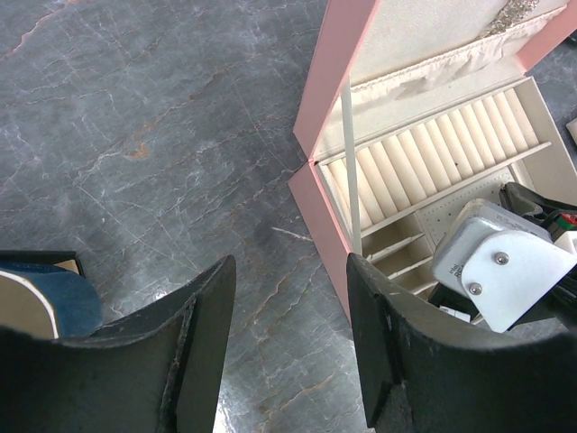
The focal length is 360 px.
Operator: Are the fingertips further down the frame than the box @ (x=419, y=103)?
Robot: Yes.
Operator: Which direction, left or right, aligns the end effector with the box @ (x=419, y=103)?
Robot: Right, judging by the image.
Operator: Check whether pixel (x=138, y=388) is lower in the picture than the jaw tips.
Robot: Yes.
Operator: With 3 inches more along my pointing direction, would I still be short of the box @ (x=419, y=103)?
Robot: yes
